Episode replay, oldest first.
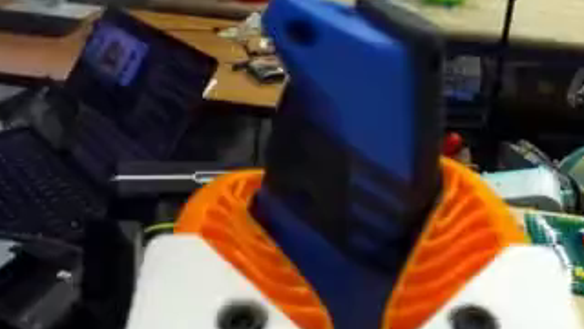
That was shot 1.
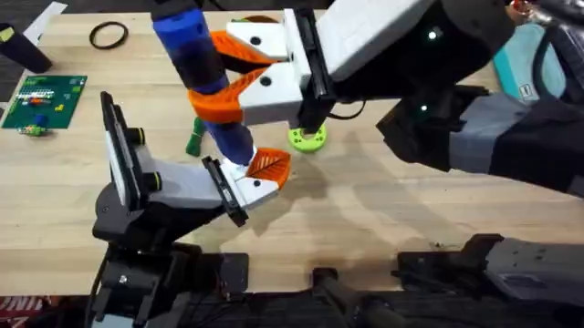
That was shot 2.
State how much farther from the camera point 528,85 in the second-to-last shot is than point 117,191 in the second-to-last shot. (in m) 2.05
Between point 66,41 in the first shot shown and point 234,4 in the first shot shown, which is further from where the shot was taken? point 234,4 in the first shot shown
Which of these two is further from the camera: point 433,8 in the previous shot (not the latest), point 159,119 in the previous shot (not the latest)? point 433,8 in the previous shot (not the latest)
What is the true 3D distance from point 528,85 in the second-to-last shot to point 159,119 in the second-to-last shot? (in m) 1.82
